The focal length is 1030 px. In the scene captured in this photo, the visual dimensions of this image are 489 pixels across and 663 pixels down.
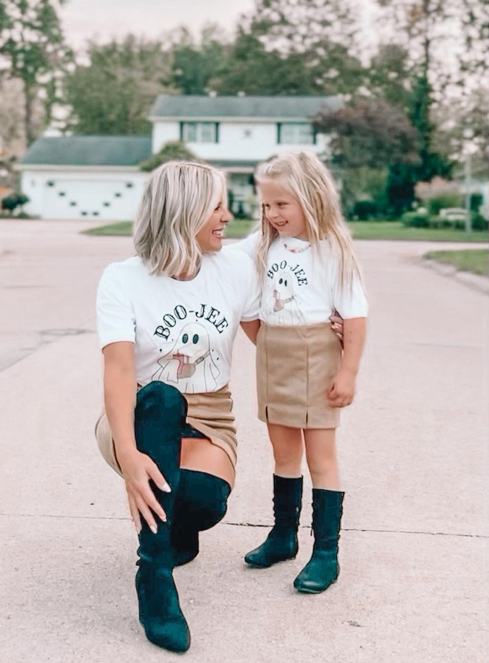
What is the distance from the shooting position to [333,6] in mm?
76750

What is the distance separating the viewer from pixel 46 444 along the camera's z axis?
5.61m

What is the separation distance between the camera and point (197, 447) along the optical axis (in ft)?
11.1

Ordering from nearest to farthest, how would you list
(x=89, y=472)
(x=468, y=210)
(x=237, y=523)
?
(x=237, y=523), (x=89, y=472), (x=468, y=210)

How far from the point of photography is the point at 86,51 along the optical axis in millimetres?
77812

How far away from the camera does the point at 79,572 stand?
11.9 feet

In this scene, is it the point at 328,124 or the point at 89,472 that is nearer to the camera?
the point at 89,472

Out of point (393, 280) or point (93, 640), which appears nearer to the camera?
point (93, 640)

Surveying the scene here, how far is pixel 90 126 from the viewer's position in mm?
74438

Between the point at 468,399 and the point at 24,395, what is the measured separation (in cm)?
308

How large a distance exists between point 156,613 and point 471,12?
4007 centimetres

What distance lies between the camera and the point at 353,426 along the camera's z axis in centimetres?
628

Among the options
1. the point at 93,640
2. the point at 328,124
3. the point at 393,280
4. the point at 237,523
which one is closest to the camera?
the point at 93,640

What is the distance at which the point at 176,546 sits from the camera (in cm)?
370

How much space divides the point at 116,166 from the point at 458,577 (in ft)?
188

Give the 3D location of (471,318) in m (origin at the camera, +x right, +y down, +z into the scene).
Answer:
(2.84, -0.16, 12.95)

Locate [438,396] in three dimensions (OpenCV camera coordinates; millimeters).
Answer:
(1378, 464, 7348)

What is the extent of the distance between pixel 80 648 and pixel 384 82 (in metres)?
71.4

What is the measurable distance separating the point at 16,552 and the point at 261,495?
1.25 meters

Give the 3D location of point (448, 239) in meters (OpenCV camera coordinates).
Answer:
(7.12, -3.22, 36.09)

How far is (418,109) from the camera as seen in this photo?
59781mm

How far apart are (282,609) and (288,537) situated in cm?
45

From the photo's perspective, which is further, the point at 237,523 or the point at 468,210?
the point at 468,210
